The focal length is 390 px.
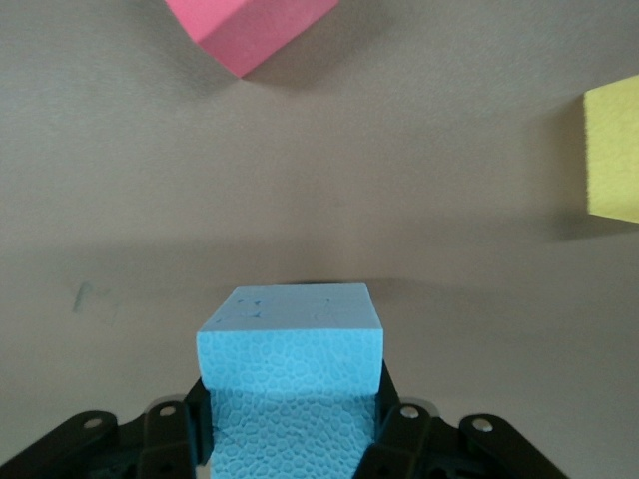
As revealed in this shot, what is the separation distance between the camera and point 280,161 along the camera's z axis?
7.63 inches

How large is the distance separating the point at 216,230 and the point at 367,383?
117mm

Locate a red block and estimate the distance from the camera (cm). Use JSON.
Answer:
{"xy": [249, 30], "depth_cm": 14.6}

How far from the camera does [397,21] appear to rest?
0.585 feet

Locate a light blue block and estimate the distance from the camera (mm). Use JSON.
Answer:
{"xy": [291, 383], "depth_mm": 128}

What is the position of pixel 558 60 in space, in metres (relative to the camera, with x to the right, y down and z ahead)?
(0.110, -0.085, 0.179)

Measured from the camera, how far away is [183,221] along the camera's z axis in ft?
0.671

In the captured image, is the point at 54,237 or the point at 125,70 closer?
the point at 125,70

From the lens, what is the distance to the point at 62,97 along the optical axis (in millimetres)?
196

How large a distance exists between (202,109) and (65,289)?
0.425 feet

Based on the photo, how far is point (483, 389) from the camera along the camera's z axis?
214 millimetres

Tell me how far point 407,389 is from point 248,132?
0.537 ft

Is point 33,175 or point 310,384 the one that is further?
point 33,175

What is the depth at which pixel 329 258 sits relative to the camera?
0.669ft

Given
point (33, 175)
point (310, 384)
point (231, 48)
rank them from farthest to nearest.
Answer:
point (33, 175)
point (231, 48)
point (310, 384)

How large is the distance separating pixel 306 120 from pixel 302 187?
0.107 ft

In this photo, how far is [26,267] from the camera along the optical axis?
0.216 meters

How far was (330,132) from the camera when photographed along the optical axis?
0.189m

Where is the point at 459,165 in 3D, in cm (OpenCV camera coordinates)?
(6.8, -3.9, 19.1)
